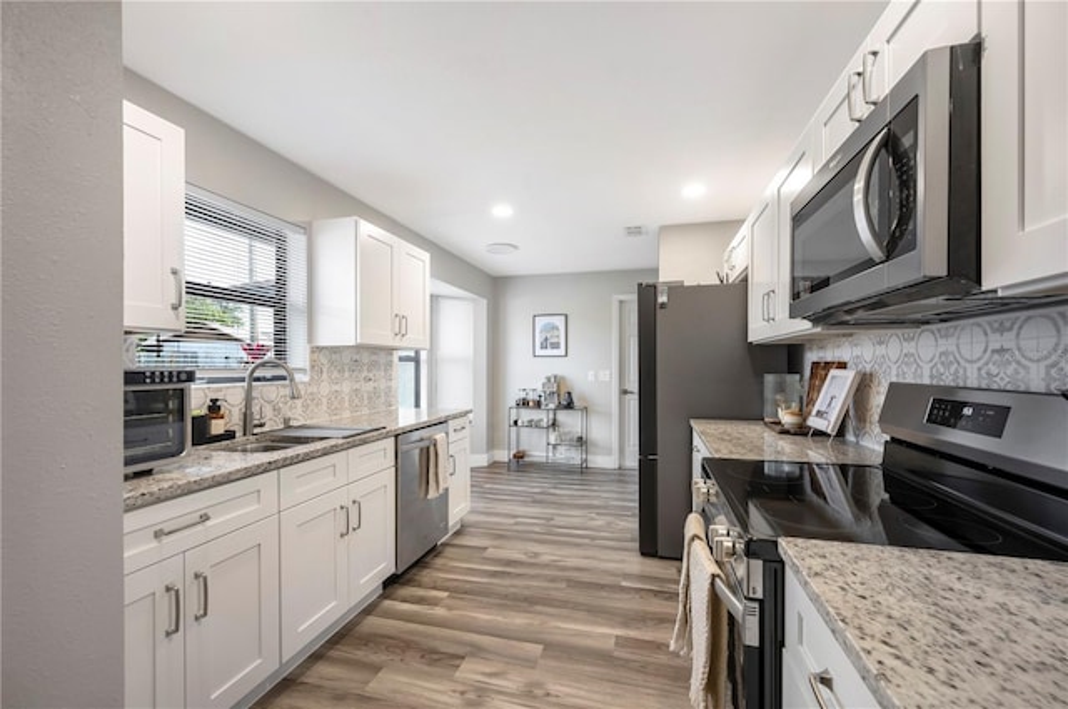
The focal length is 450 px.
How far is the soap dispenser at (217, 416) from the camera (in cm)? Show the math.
Edges: (214, 398), (217, 435)
Real span ≈ 17.1 cm
Span in pixels = √((217 - 214)² + (435 - 398)²) = 37 px
Distance = focal length × real span / span in pixels = 450 × 17.1 / 37 = 208.0 cm
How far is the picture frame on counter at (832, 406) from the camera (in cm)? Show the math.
Edges: (849, 369), (819, 431)
Real span ≈ 30.8 cm
Span in pixels = √((849 - 819)² + (431 - 369)²) = 69 px
Distance = focal length × real span / span in pixels = 450 × 30.8 / 69 = 200.9 cm
